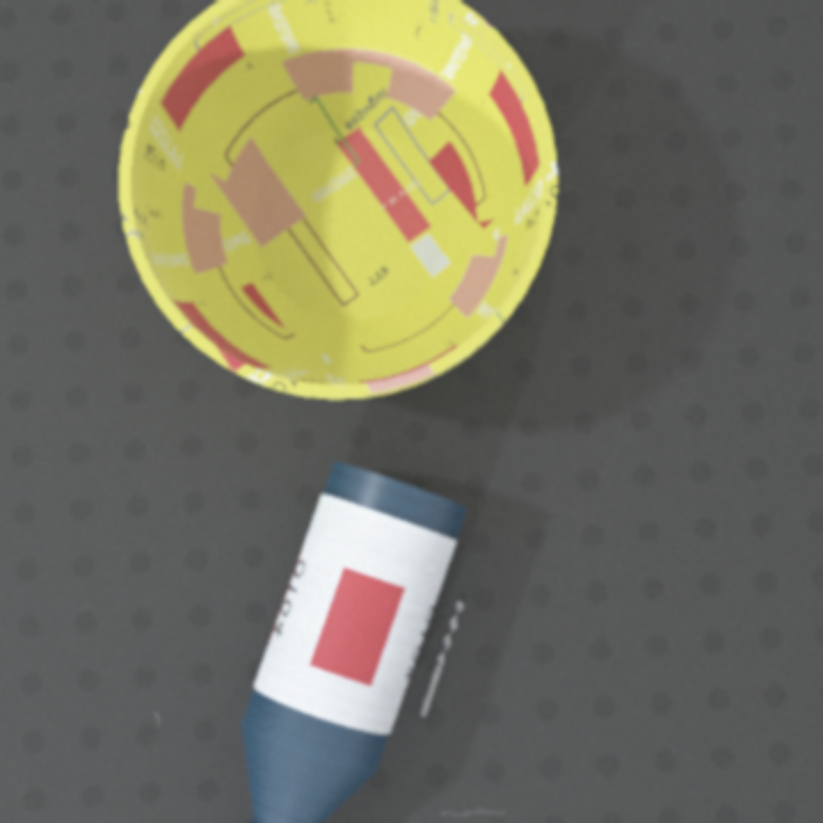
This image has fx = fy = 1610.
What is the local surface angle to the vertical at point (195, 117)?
roughly 23 degrees

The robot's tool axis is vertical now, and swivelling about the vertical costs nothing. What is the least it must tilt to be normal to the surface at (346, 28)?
roughly 69 degrees

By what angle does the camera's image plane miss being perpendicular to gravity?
roughly 5 degrees

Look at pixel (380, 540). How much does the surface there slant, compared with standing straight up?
roughly 88 degrees

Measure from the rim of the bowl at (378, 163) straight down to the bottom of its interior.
roughly 8.8 centimetres

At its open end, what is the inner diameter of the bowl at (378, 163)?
roughly 16.6 centimetres

